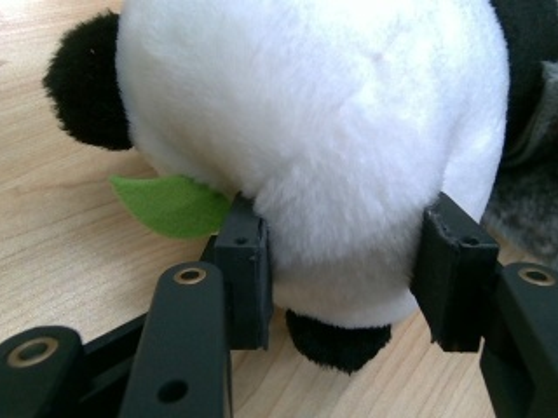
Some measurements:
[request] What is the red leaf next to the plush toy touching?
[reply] The leaf is green, not red, and it touches the white plush and sits next to the left gripper finger.
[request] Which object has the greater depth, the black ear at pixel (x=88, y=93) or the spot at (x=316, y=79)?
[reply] black ear at pixel (x=88, y=93)
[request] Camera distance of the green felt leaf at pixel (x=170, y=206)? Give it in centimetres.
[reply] 10.6
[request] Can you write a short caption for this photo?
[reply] A robot gripper closes around a black and white plush toy on a wood-grain surface.
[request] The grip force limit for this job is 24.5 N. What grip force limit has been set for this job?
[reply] The grip force limit is 24.5 N.
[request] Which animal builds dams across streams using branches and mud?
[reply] The beaver
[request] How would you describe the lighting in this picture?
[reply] Soft and fairly even
